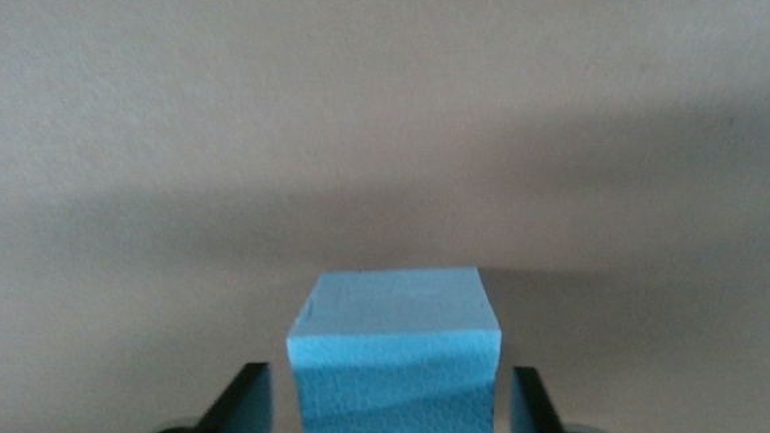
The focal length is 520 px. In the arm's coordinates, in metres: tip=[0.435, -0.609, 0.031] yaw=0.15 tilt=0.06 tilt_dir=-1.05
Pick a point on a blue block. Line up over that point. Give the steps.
Blue block: pixel (394, 350)
Where the gripper would land: (390, 406)
Offset right in the image ≈ 0.002 m
Offset up in the image ≈ 0.029 m
Image right, in the arm's axes = (cos(yaw), sin(yaw)) = (cos(0.15), sin(0.15)) = (0.989, 0.149)
Image up, in the arm's axes = (-sin(yaw), cos(yaw)) = (-0.149, 0.989)
Move = offset right · image right + offset up · image up = 0.002 · (0.989, 0.149) + 0.029 · (-0.149, 0.989) = (-0.002, 0.029) m
New position = tip + move = (0.435, -0.609) + (-0.002, 0.029) = (0.433, -0.580) m
Distance to move = √((-0.002)² + 0.029²) = 0.029 m
Lined up already (within 0.02 m)? 0.029 ≥ 0.02, so no
